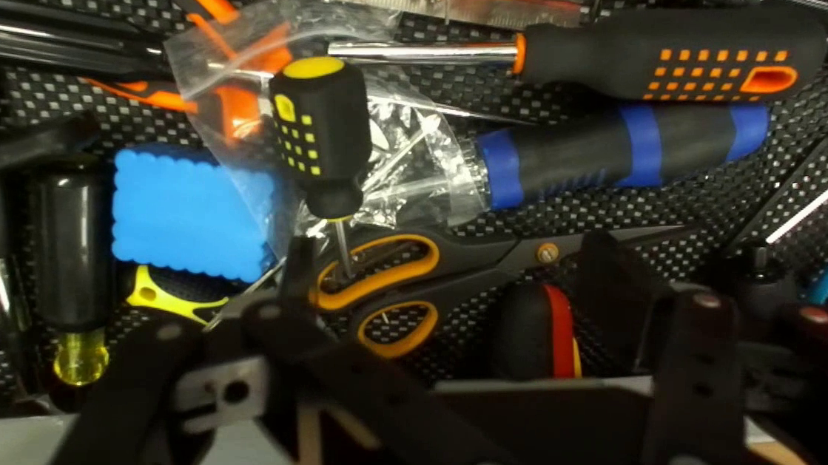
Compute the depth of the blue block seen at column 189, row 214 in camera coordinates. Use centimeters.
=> around 20.8 cm
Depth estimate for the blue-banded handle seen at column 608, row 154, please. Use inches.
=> around 8.1 in
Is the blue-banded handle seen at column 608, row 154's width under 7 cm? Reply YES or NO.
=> YES
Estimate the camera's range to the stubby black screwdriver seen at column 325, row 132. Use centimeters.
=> around 16.9 cm
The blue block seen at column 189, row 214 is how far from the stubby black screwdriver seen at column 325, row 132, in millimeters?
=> around 72 mm
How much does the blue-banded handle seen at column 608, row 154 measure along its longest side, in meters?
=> around 0.107 m
